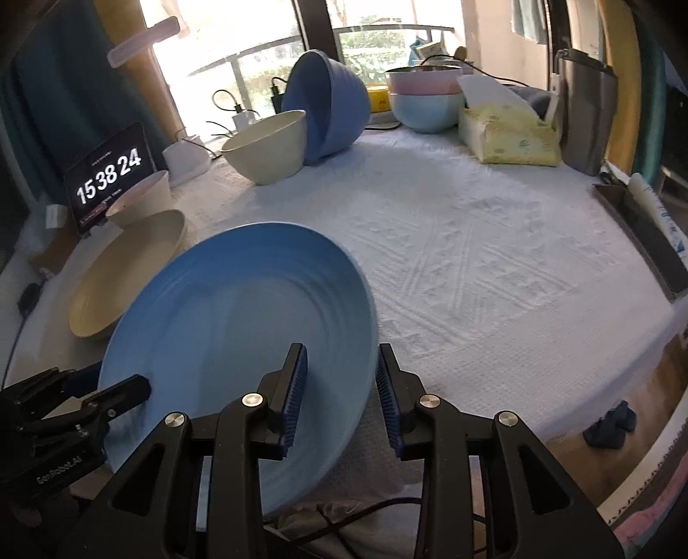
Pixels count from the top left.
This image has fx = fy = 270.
[request] Estimate the distance from the camera to the tissue pack.
[reply] 220 millimetres.
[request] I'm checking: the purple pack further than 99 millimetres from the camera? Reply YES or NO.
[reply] No purple pack in this image.
